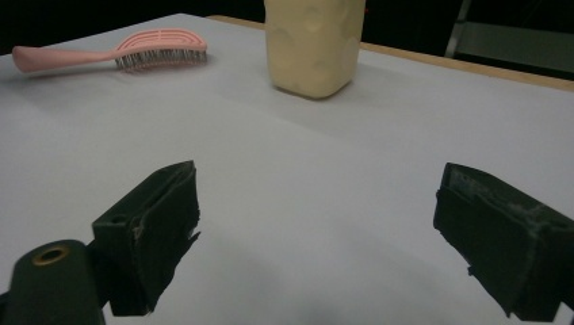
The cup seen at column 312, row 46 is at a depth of 27.5 centimetres.
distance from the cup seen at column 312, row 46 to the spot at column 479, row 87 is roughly 20.8 centimetres
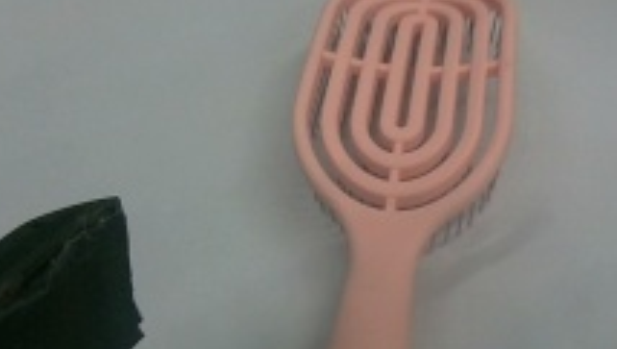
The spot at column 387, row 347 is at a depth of 16.9 centimetres.
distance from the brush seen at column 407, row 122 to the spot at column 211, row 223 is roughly 8.2 centimetres
